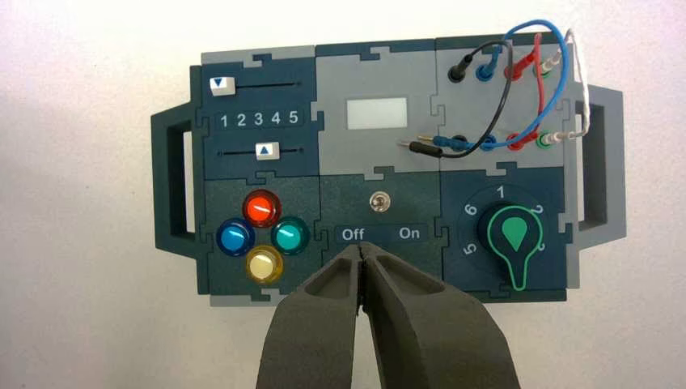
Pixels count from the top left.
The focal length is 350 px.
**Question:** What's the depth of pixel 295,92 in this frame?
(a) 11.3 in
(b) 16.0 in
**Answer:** a

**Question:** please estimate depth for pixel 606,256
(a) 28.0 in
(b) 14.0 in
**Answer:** b

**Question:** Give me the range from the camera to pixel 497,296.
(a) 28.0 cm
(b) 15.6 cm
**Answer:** a

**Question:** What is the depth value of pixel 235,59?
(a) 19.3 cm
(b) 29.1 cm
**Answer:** b

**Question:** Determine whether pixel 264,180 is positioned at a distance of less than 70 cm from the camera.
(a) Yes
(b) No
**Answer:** a

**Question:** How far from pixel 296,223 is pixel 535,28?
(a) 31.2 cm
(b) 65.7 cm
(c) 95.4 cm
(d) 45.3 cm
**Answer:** a

